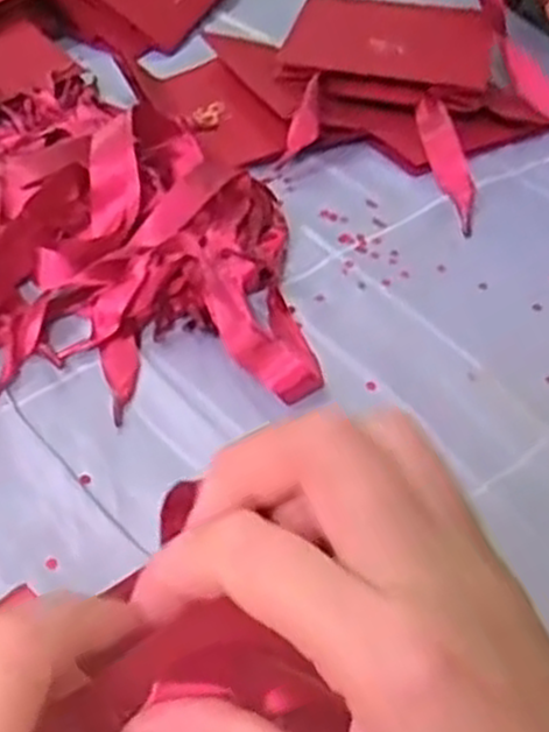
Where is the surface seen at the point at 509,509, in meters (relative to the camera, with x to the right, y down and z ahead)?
(0.106, 0.067, 0.420)

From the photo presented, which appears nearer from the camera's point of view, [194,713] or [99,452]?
[194,713]

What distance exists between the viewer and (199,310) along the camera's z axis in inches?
18.57

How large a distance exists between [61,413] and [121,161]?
0.532 ft

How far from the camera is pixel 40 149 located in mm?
545

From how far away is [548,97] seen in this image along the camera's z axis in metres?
0.70

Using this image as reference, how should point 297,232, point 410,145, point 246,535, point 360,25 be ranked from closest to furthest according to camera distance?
point 246,535 → point 297,232 → point 410,145 → point 360,25

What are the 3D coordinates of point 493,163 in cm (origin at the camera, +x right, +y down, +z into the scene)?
(14.2, -13.0, 65.1)

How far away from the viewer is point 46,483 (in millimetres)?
397

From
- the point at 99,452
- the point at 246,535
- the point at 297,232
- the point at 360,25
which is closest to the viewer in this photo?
the point at 246,535

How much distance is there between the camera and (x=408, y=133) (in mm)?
633

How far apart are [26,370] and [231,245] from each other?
133mm

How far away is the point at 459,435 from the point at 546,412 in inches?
1.95

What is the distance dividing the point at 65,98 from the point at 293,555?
53.6cm

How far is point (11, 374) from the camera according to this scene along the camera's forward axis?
1.459 ft

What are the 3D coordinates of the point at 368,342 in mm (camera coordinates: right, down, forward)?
(48, -11, 489)

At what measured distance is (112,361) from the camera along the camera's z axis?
1.501ft

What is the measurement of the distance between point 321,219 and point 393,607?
0.42 m

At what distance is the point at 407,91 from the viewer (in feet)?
2.12

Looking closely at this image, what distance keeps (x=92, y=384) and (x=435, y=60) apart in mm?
365

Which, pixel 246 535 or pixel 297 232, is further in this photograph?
pixel 297 232

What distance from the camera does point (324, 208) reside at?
586 mm
